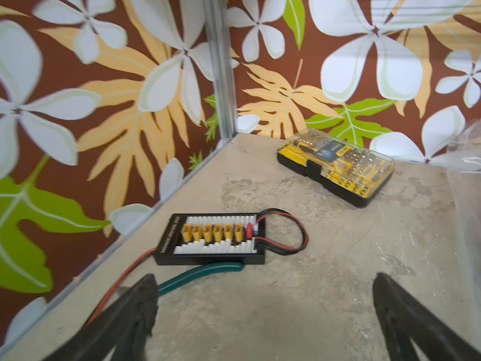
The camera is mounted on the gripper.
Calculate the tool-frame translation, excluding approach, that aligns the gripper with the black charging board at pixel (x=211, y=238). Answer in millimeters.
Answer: Left: 76 millimeters, down: 126 millimeters
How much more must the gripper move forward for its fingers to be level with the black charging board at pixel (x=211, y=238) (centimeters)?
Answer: Approx. 15 centimeters
